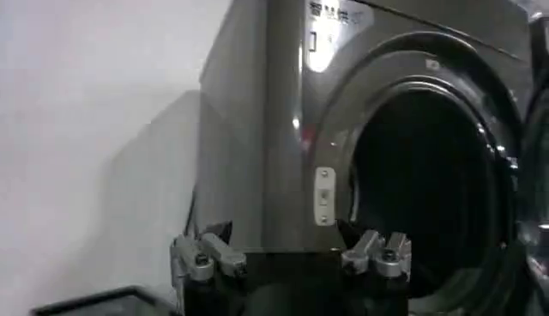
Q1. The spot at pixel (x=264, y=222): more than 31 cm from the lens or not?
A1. yes

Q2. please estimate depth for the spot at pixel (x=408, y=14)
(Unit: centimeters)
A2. About 48.4 cm.

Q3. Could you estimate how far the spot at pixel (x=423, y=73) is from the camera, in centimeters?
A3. Roughly 50.8 cm.

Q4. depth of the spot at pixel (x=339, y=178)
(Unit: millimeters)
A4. 432 mm from the camera.

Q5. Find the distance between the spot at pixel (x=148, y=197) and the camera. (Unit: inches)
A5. Maybe 43.0 in.

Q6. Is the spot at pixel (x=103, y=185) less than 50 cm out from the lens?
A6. no

